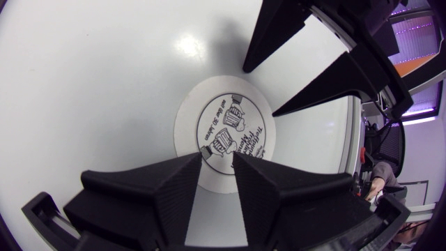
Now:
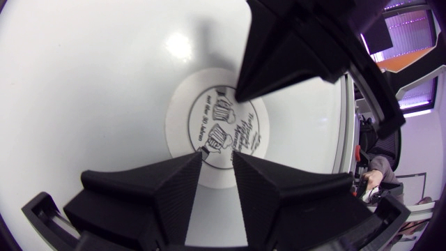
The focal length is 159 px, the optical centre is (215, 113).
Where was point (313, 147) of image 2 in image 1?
[321, 149]
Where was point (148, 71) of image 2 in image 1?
[171, 70]
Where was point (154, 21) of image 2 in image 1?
[175, 22]
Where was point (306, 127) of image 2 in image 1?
[314, 129]
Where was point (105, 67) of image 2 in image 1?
[128, 65]
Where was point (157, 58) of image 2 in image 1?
[179, 58]
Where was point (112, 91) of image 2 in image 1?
[135, 88]
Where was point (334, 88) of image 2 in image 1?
hidden
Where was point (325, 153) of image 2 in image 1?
[331, 155]
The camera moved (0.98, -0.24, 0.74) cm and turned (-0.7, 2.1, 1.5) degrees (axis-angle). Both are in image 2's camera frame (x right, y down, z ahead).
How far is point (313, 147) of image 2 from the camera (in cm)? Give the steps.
Match in image 1: (321, 149)
Lens distortion: too large to triangulate
Estimated depth: about 20.3 cm
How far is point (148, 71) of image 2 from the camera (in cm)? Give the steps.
Match in image 1: (171, 70)
Lens distortion: too large to triangulate
Estimated depth: about 10.6 cm
